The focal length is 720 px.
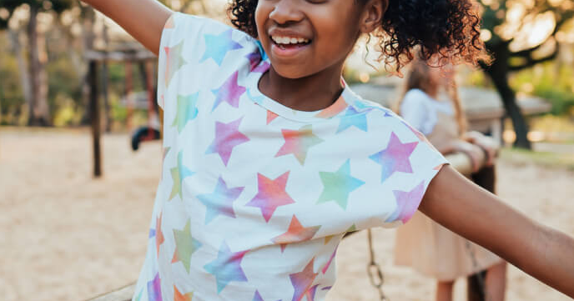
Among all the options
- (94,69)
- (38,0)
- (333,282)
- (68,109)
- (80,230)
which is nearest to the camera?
(333,282)

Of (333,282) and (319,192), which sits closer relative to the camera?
(319,192)

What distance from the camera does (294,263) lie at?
4.03ft

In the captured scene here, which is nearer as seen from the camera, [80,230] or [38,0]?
[80,230]

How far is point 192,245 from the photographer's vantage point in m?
1.26

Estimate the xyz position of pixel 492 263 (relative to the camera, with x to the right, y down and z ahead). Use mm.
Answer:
(1053, 581, 3671)

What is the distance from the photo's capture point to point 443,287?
3703 millimetres

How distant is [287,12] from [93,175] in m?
9.97

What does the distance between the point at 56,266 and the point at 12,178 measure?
480 centimetres

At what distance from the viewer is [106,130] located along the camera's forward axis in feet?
71.6

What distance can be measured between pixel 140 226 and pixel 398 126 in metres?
6.70

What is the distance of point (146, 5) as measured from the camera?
147 centimetres

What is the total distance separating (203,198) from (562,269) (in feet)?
1.97

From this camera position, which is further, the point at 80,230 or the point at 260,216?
the point at 80,230

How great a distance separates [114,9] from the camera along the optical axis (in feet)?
4.83

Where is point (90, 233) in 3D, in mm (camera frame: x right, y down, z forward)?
(-1991, 845, 7245)

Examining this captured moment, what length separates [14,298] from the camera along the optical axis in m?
5.23

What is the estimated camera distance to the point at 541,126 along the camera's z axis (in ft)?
146

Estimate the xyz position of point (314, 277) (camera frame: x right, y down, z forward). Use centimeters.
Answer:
(5, 23, 130)

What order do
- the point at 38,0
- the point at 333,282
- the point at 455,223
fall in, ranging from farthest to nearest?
the point at 38,0 → the point at 333,282 → the point at 455,223

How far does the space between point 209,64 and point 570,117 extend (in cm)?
4536

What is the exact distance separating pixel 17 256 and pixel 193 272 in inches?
220

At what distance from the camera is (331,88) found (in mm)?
1326
